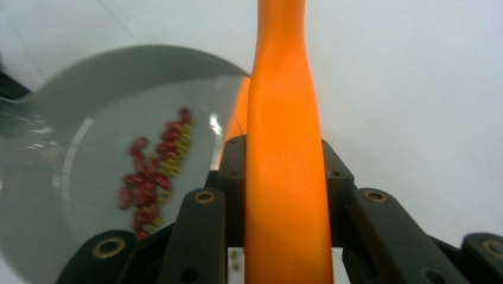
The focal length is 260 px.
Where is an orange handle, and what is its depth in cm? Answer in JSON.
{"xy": [287, 238], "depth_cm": 6.7}
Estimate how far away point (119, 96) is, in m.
0.222
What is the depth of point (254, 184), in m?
0.075
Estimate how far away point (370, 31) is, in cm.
22.5
